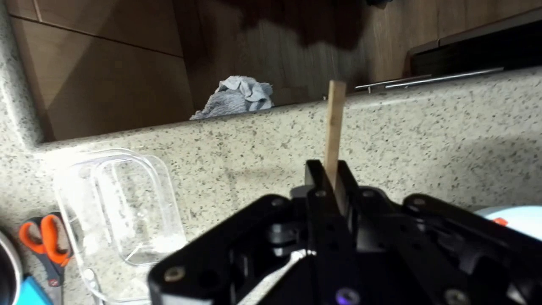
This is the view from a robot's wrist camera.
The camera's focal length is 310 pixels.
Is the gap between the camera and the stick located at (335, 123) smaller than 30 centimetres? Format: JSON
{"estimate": true}
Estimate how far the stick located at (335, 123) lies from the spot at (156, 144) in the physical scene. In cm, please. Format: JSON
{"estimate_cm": 31}
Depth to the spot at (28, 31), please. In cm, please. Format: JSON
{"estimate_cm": 46}
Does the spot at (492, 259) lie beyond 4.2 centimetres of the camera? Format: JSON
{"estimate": true}
